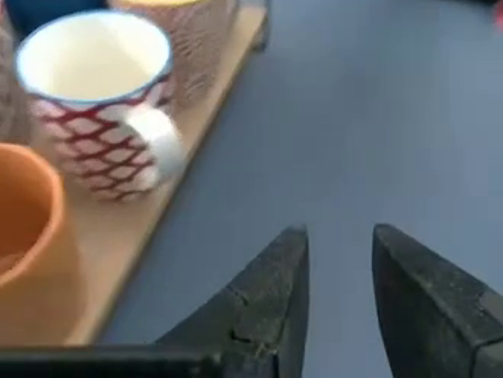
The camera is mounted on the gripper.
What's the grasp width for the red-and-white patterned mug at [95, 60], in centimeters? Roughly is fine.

7

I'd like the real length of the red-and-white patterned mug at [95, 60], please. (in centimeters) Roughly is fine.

12

